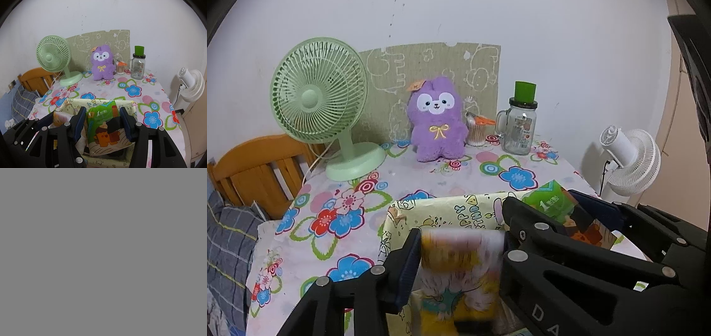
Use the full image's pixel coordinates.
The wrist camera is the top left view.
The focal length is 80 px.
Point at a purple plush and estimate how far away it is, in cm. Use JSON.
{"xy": [102, 63], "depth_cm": 42.2}
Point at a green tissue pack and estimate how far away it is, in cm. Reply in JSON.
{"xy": [104, 128], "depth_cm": 8.9}
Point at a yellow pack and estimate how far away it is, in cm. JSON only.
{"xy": [60, 117], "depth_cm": 11.1}
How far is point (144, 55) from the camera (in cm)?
35.2
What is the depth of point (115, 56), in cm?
50.3
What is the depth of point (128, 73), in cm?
49.0
